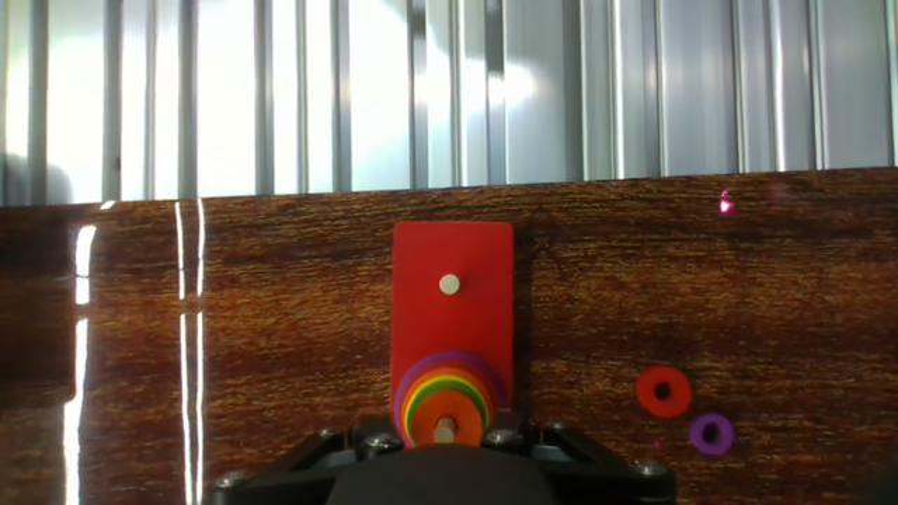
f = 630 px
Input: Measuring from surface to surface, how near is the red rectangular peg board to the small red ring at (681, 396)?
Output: about 6 cm
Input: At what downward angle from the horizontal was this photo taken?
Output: about 86 deg
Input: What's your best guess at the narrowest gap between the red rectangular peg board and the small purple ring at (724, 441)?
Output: about 9 cm
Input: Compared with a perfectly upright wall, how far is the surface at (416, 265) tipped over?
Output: about 87 deg
